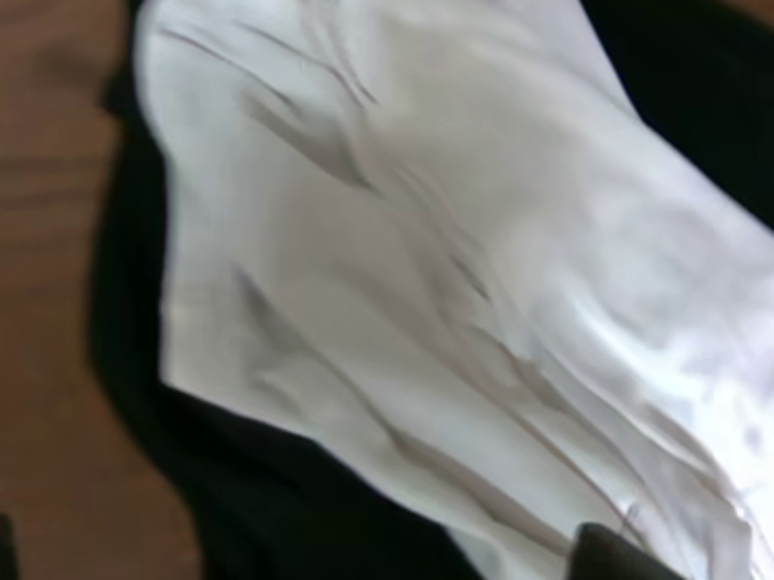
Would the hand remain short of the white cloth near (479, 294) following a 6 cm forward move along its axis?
Yes
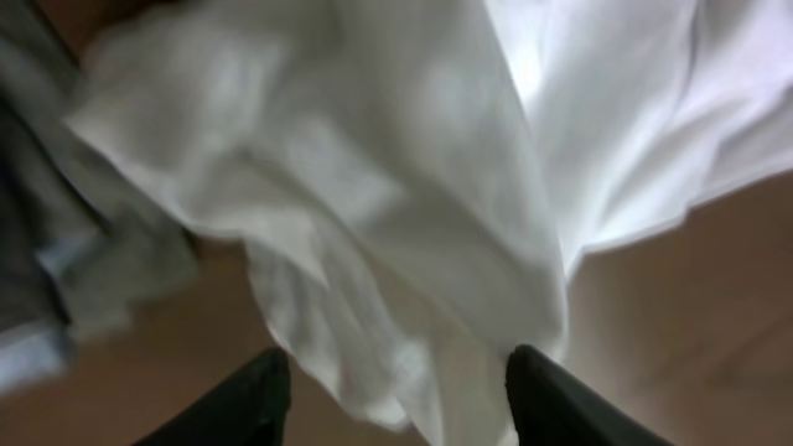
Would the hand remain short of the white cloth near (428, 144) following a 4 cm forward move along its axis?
Yes
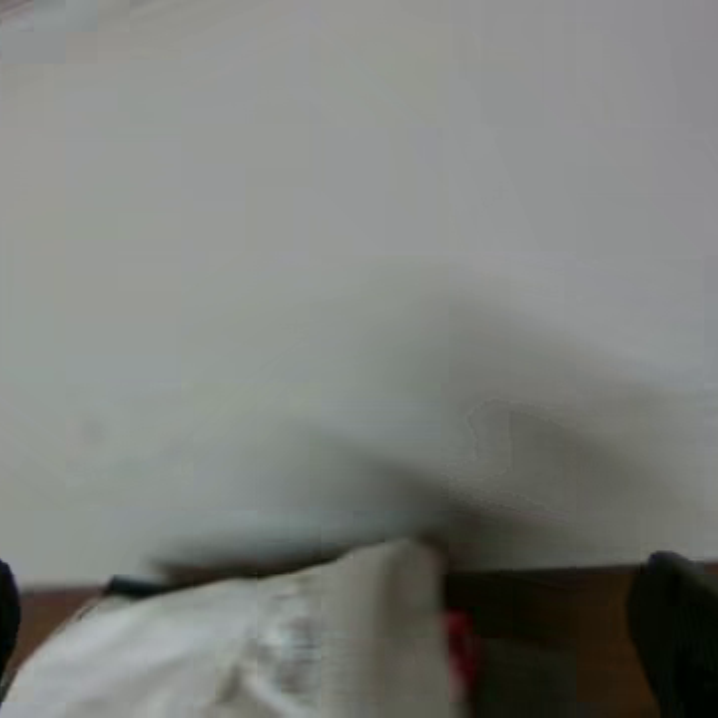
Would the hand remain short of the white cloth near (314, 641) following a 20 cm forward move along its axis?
No
